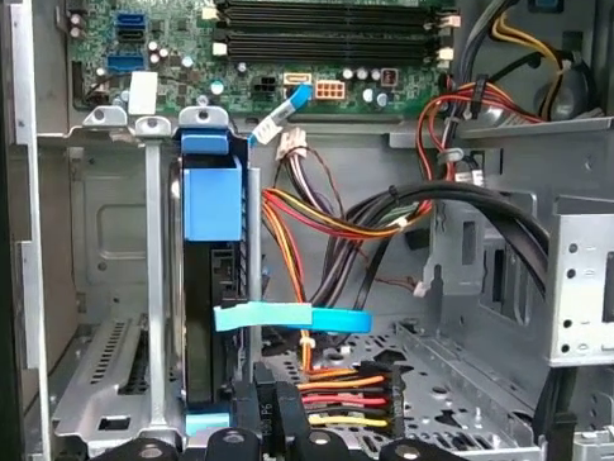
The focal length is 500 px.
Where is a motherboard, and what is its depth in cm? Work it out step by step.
Location: (246, 0)
Opposite edges: (67, 9), (450, 9)
Size in the image = 450 - 67 = 383 px
Real size ≈ 23.8 cm
Depth = focal length × real size / size in the image = 500 × 23.8 / 383 = 31.1 cm
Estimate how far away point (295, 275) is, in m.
0.28
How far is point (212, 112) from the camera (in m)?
0.18
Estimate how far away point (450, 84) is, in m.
0.32
